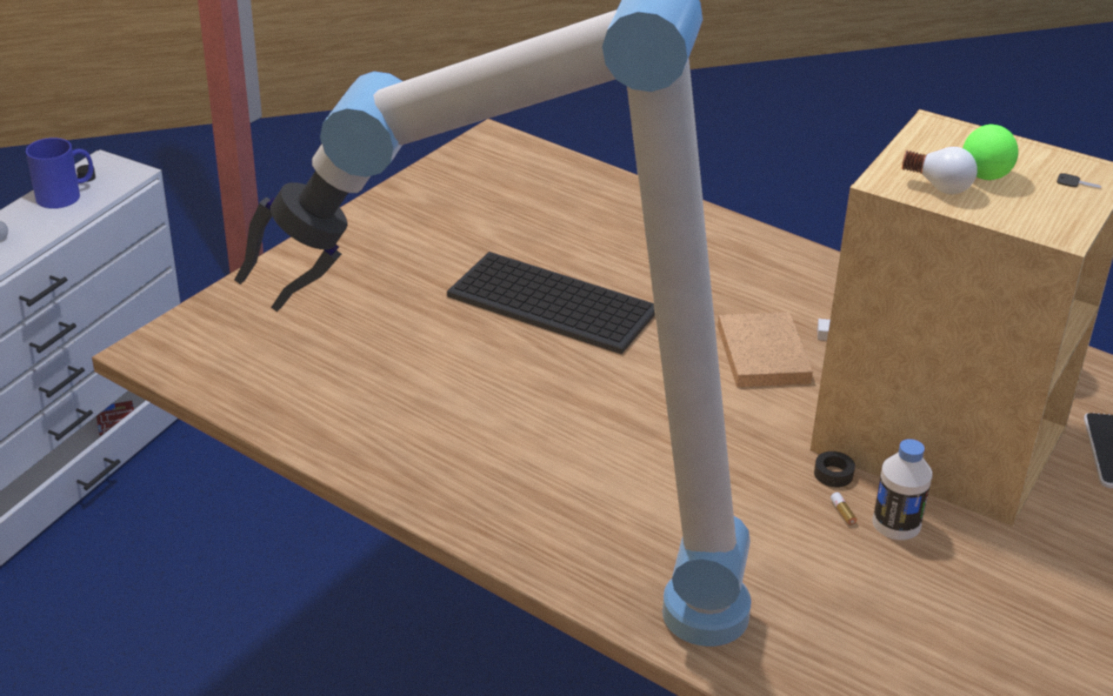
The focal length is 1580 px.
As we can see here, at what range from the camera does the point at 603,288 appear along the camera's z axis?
2444 millimetres

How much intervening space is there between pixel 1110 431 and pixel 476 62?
44.56 inches

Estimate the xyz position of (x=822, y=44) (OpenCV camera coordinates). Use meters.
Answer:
(0.864, -0.985, 5.145)

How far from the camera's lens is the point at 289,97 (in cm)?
471.9

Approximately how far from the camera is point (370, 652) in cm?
302.6

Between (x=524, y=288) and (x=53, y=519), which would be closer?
(x=524, y=288)

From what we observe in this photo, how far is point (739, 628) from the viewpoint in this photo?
6.122 feet

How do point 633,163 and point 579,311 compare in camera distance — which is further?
point 633,163

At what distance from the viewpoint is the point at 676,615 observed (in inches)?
73.30

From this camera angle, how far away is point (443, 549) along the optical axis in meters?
1.99

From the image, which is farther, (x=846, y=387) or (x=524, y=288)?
(x=524, y=288)

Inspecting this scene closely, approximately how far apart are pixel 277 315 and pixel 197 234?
6.251 ft

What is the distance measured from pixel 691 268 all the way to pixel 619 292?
2.758 ft

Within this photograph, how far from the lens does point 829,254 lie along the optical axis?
256.3 cm

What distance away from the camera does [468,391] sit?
7.388ft

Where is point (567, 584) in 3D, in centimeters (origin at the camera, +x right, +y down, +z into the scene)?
(1.3, 29.0, 194.6)

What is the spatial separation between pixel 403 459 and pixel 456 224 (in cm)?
59.9
